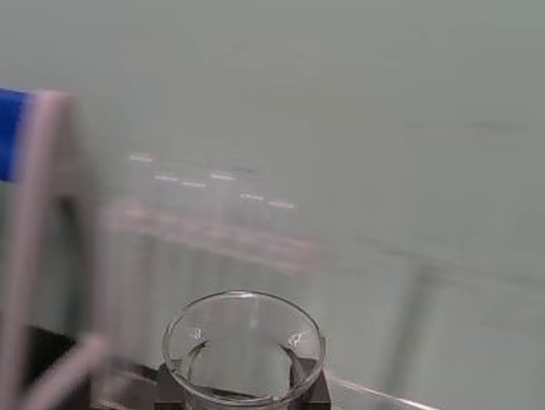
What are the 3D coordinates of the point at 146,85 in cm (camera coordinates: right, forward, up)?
(-10.7, 47.1, 10.1)

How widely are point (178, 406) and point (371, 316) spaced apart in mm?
344

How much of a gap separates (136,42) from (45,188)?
0.146 meters

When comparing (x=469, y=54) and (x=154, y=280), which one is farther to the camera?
(x=154, y=280)

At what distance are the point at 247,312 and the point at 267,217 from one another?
0.839ft

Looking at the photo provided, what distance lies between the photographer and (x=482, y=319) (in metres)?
0.442

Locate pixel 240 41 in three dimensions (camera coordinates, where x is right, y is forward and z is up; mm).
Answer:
(-25, 435, 126)

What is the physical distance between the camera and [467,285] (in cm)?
43.7

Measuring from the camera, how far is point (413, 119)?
41.4 cm

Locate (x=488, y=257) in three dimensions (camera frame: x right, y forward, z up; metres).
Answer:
(0.155, 0.427, -0.038)

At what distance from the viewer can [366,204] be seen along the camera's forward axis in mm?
443

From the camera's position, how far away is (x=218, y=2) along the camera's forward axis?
0.432m

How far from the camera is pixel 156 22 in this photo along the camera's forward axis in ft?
1.482

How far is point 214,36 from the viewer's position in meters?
0.441

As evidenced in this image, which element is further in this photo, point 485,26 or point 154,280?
point 154,280

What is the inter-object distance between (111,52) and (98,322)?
0.255m

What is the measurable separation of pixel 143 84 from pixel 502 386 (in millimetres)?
372

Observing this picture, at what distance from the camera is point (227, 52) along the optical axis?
0.441 metres

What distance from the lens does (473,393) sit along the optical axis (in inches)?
18.13

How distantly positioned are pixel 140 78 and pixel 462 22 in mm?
251

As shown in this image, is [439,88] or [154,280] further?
[154,280]
